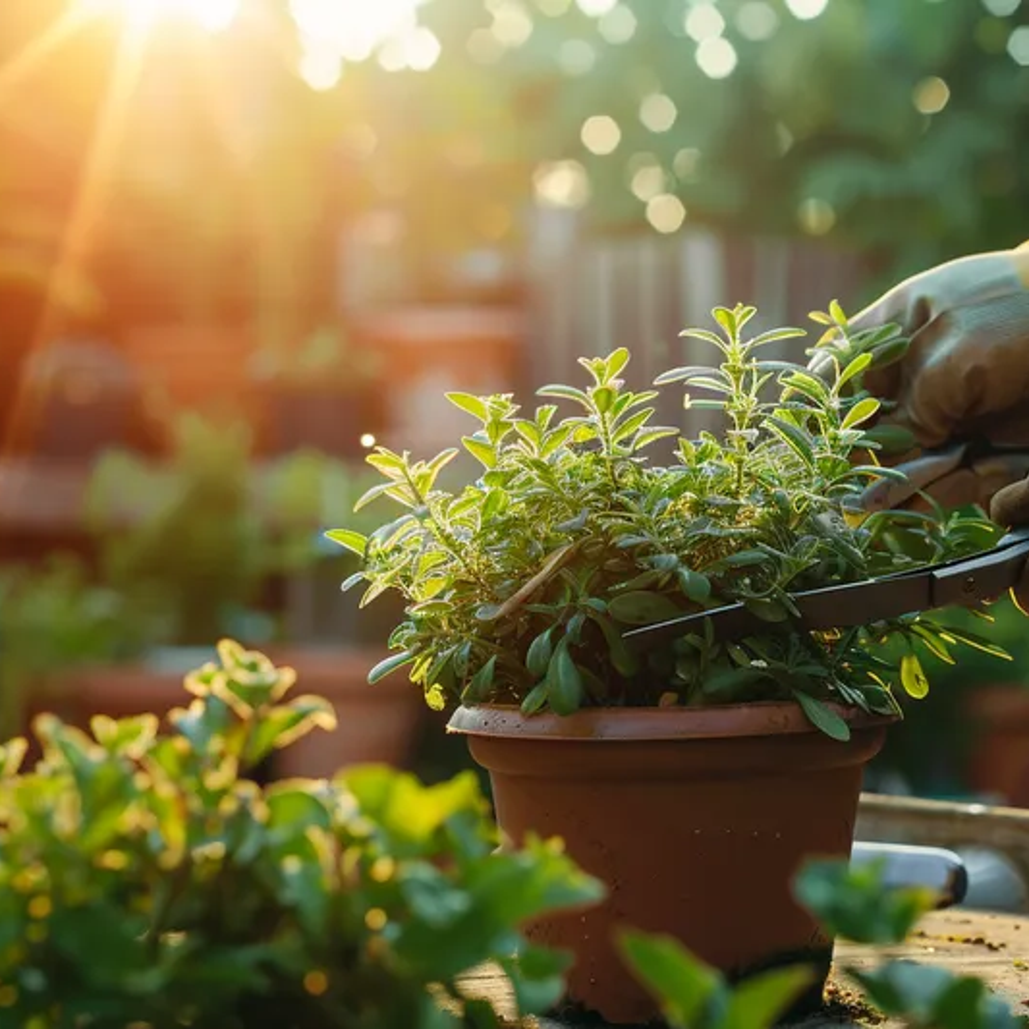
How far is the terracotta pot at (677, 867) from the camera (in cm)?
86.3
